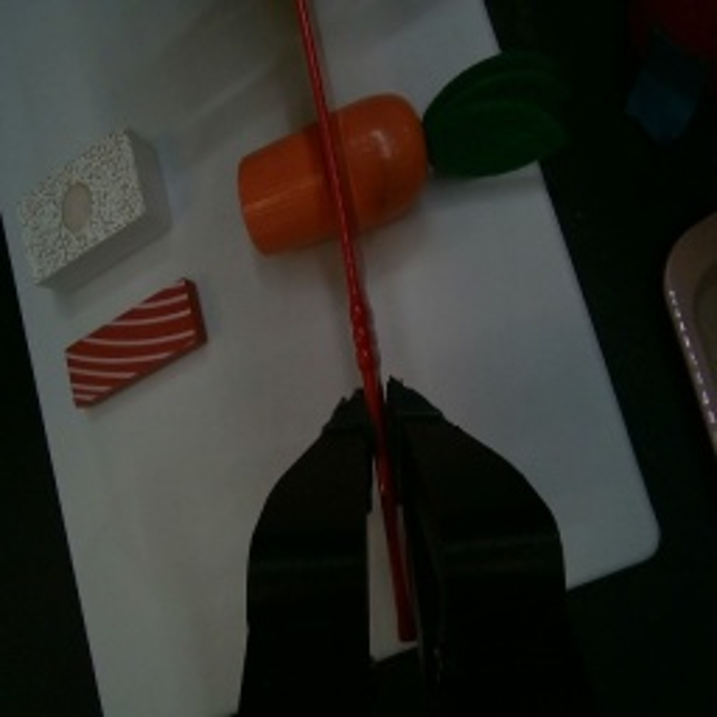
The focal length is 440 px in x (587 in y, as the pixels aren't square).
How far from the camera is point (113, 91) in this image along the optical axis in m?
0.235

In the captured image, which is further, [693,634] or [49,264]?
[49,264]

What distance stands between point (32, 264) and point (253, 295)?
0.114 meters

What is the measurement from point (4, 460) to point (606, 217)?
1.052 ft

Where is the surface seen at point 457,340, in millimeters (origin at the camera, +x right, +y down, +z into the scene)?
(43, -5, 193)

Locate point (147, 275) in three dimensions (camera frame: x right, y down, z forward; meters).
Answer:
(-0.110, -0.031, 0.226)

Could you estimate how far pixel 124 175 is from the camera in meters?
0.210

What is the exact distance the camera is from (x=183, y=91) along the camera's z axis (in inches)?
8.90

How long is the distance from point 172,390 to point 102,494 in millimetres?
57

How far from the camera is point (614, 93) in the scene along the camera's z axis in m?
0.188

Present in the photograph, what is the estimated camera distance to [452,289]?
0.639ft

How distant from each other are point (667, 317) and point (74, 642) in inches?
11.95

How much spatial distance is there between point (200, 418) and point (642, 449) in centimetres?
19.8

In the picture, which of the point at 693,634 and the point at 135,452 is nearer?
the point at 693,634

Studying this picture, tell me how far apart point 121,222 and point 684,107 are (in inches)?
9.87

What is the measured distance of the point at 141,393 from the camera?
22.3 centimetres

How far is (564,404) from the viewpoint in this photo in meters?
0.183

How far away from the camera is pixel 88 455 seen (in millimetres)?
228

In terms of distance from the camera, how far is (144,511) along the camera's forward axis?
0.720 ft

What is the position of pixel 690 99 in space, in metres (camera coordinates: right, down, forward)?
(0.133, -0.078, 0.176)

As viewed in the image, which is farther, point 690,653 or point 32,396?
point 32,396
